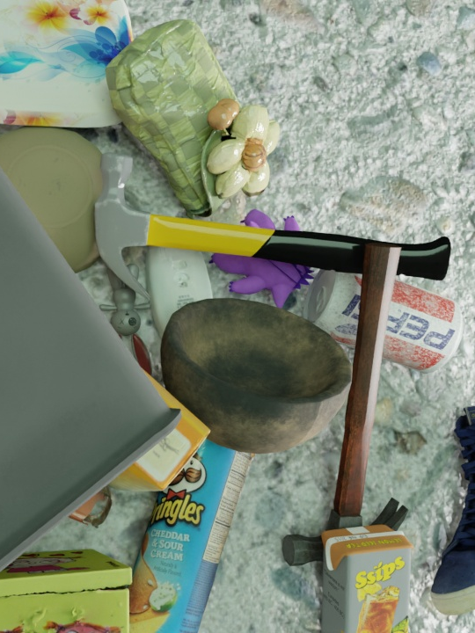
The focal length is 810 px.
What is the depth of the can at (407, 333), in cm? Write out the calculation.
Edge pixels: (308, 291), (459, 342)
Actual size ≈ 15.6 cm
Size in the image = sqrt((459 - 308)^2 + (342 - 291)^2) = 159 px
Distance = focal length * actual size / size in the image = 810 * 15.6 / 159 = 79.5 cm
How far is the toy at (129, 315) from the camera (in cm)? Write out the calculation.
Edge pixels: (105, 268), (151, 375)
Actual size ≈ 11.0 cm
Size in the image = sqrt((151 - 105)^2 + (375 - 268)^2) = 116 px
Distance = focal length * actual size / size in the image = 810 * 11.0 / 116 = 76.8 cm
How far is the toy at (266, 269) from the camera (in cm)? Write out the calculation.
Edge pixels: (293, 217), (230, 291)
Actual size ≈ 9.5 cm
Size in the image = sqrt((293 - 230)^2 + (291 - 217)^2) = 97 px
Distance = focal length * actual size / size in the image = 810 * 9.5 / 97 = 79.3 cm
